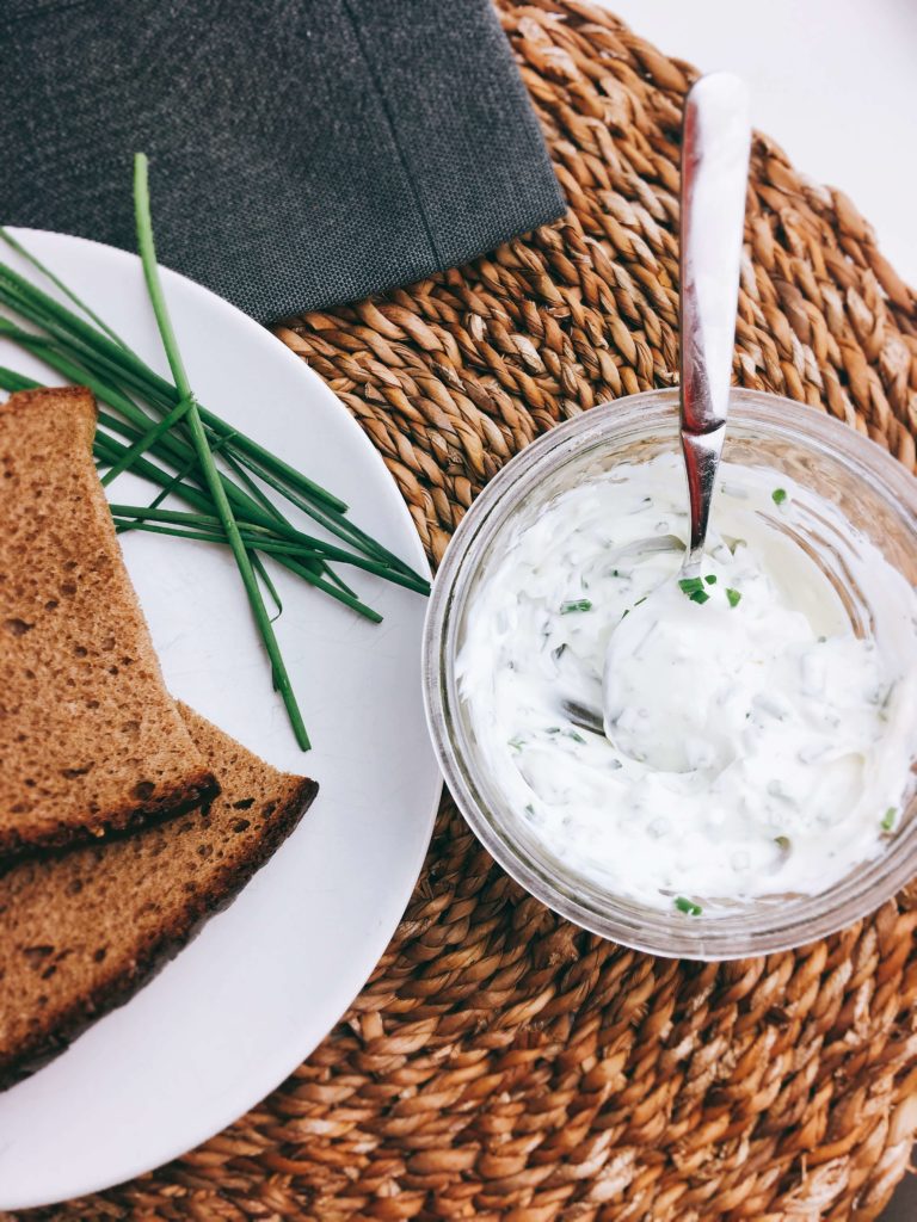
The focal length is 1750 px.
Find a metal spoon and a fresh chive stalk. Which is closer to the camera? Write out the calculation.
Metal spoon: pixel (706, 297), depth ≈ 31.6 cm
Fresh chive stalk: pixel (202, 442), depth ≈ 36.7 cm
Compare the depths: 31.6 < 36.7
Closer to the camera: metal spoon
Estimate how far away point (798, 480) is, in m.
0.368
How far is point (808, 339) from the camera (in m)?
0.394
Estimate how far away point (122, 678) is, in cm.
36.7
